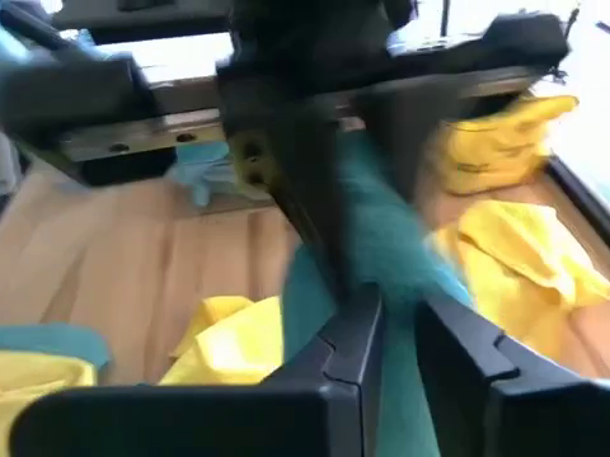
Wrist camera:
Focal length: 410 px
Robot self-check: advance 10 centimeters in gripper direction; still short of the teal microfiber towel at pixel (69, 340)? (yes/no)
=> Yes
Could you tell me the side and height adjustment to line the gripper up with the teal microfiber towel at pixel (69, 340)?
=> 29.0 centimeters to the left, 17.8 centimeters down
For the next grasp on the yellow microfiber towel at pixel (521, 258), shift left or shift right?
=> Right
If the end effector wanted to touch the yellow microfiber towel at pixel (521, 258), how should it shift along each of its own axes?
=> 15.3 centimeters to the right, 12.4 centimeters down, 29.7 centimeters forward
